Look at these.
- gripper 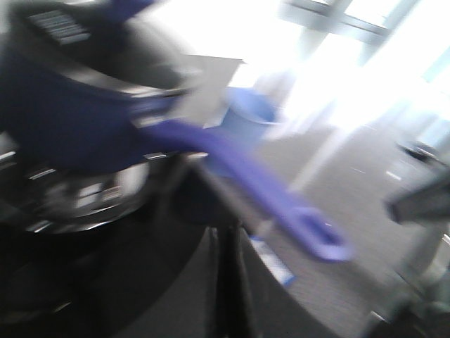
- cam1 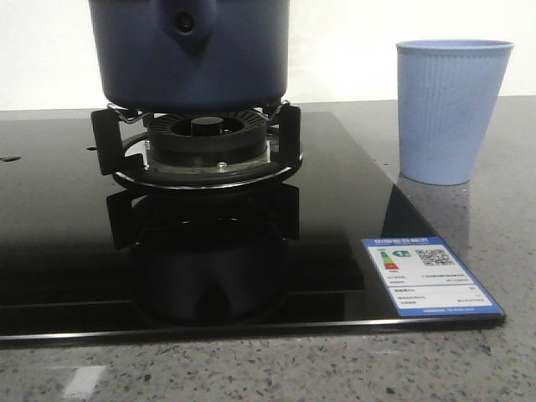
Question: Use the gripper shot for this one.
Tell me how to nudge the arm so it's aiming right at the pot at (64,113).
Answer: 11.3 centimeters left, then 1.2 centimeters up

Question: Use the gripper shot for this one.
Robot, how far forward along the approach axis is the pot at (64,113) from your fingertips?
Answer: 14.9 centimeters

